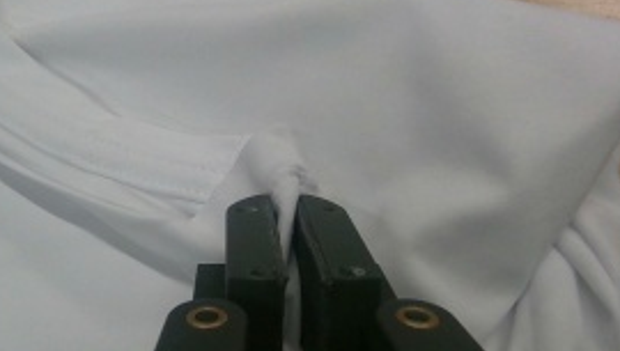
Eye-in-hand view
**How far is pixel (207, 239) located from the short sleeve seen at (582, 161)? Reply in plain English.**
roughly 72 mm

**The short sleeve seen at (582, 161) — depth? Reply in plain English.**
Depth: 102 mm.

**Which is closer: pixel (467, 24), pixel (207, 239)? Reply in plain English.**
Closer: pixel (207, 239)

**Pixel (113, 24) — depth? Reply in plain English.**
The depth is 147 mm.

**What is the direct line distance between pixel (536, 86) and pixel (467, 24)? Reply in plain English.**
Straight line: 24 mm.

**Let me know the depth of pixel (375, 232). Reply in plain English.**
Somewhere near 97 mm.

